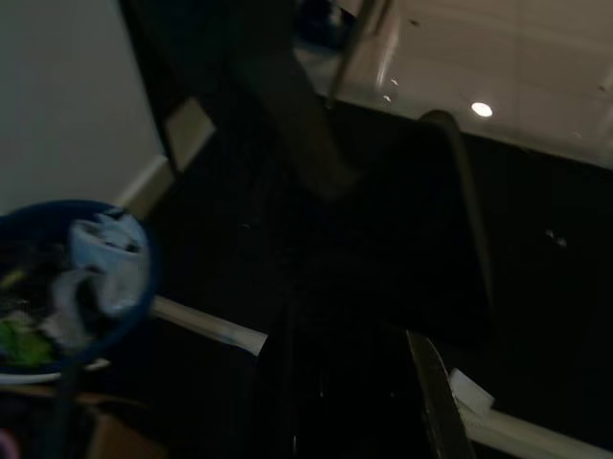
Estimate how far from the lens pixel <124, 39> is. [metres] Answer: approximately 0.795 m
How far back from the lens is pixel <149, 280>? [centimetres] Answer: approximately 63.4 cm
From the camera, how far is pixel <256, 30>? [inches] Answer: approximately 2.7 in
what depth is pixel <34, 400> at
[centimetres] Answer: approximately 49.4 cm
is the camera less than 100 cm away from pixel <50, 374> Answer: yep
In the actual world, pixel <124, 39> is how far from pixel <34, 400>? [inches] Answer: approximately 26.5 in
